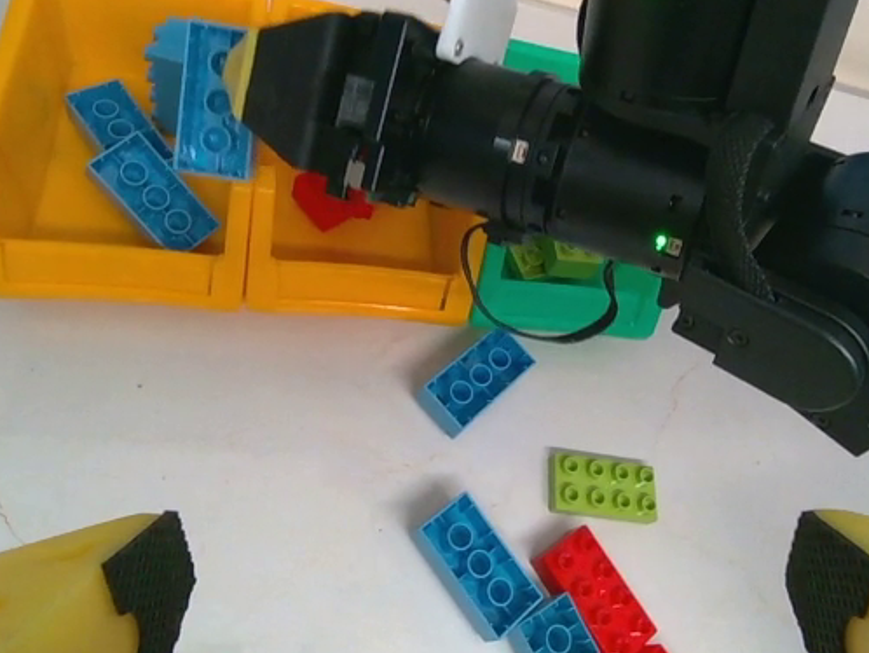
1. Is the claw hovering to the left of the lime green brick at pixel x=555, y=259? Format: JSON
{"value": true}
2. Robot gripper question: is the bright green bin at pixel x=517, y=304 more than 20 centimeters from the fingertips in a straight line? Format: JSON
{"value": true}
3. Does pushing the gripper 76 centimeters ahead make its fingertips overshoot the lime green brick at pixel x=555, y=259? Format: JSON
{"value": true}
